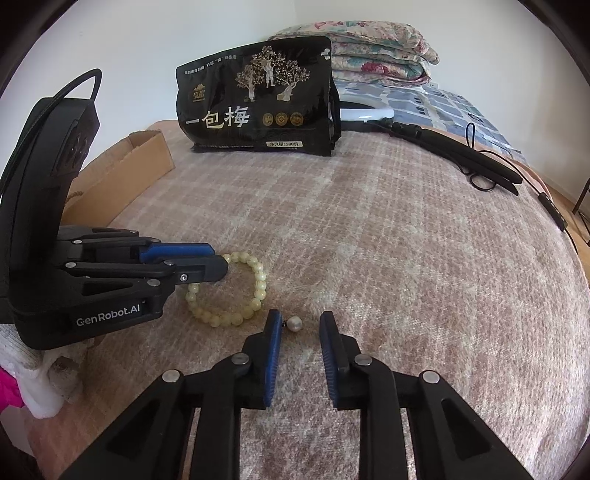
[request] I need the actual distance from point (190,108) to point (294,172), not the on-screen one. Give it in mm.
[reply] 201
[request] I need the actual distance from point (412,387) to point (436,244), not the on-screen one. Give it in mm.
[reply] 128
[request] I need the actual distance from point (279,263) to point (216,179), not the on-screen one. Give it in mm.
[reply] 149
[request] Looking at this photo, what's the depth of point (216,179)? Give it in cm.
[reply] 24.0
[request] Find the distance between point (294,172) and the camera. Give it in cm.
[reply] 23.1
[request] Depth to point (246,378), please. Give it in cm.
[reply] 6.8
